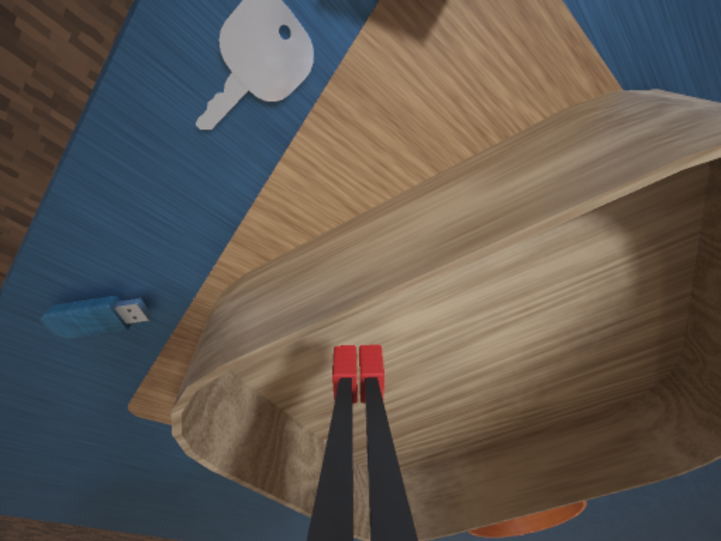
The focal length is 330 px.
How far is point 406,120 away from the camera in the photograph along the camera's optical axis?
5.08 inches

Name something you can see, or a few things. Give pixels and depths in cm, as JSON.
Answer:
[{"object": "key", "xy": [259, 57], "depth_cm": 11.2}, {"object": "USB stick", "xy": [95, 316], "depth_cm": 16.5}, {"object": "bin", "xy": [497, 338], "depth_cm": 20.9}]

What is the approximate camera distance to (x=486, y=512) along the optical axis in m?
0.269

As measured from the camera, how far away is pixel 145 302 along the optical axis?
17.4 centimetres

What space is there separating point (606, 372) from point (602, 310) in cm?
7.3

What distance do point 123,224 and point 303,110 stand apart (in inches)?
3.73

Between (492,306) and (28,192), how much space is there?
1271mm

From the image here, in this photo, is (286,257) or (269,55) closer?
(269,55)

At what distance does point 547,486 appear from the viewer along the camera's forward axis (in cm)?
26.2

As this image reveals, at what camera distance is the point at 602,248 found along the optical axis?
6.79 inches

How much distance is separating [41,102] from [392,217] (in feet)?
3.618

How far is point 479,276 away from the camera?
0.177 metres

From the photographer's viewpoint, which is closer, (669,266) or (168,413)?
(669,266)

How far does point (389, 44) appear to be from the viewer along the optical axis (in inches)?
4.48

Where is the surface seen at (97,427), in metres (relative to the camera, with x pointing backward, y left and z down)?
(-0.238, 0.188, 0.112)

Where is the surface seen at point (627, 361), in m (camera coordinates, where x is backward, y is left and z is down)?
(-0.237, -0.190, 0.065)

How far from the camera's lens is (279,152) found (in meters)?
0.134

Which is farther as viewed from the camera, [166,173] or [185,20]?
[166,173]
